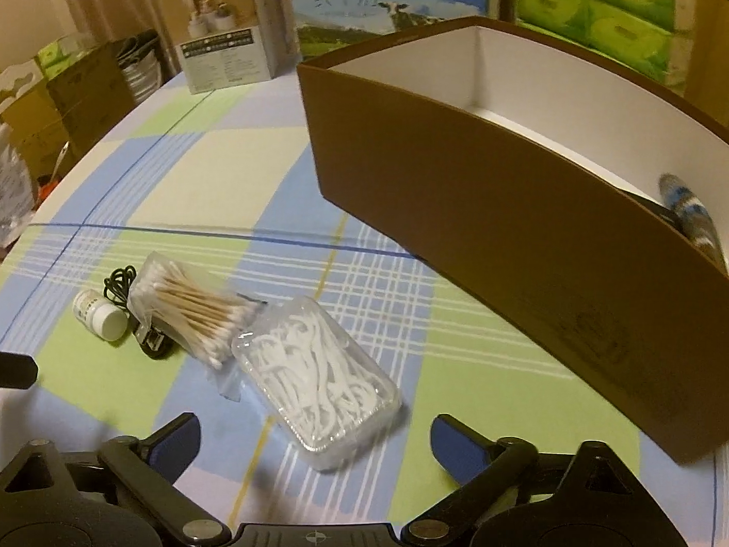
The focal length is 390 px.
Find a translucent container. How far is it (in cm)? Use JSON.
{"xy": [323, 386], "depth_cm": 19.1}
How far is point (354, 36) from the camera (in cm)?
42.0
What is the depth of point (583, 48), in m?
0.217
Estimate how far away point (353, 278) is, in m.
0.261
